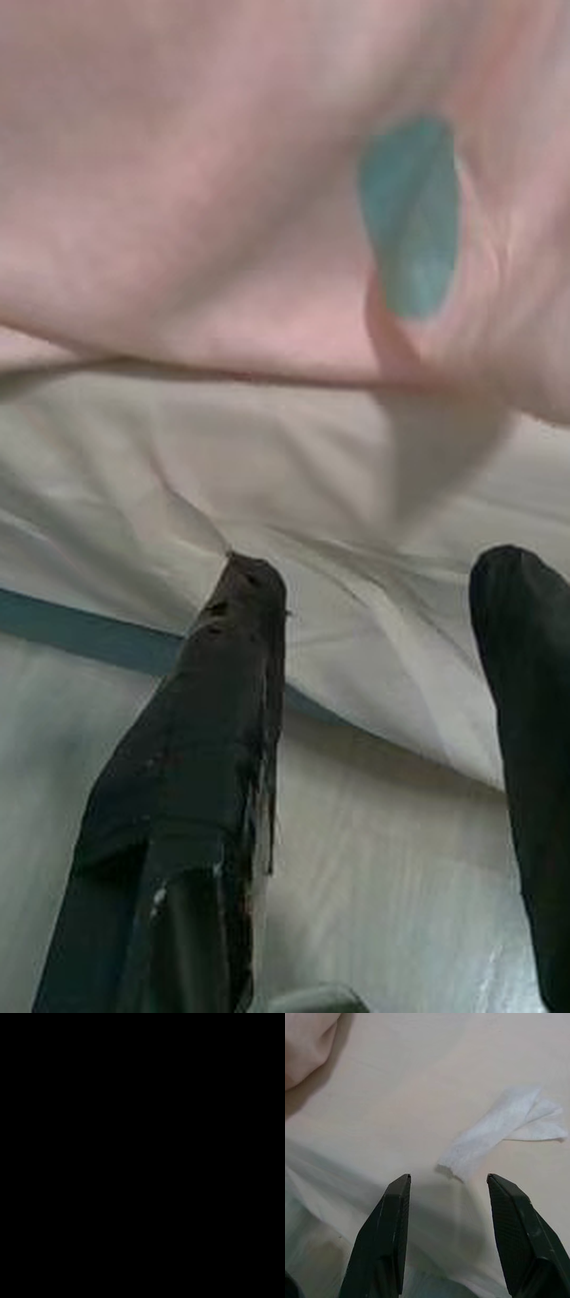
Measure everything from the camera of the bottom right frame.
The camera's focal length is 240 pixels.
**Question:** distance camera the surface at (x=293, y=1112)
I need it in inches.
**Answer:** ~9.5 inches

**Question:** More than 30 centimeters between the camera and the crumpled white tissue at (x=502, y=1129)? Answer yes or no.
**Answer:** no

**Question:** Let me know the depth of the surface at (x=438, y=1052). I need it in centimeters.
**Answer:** ~24.3 centimeters

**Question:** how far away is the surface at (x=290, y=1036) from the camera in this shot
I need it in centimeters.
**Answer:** ~19.0 centimeters

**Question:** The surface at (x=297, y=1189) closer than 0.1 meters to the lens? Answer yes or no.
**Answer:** no

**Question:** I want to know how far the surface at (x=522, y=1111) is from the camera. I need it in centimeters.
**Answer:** ~19.9 centimeters

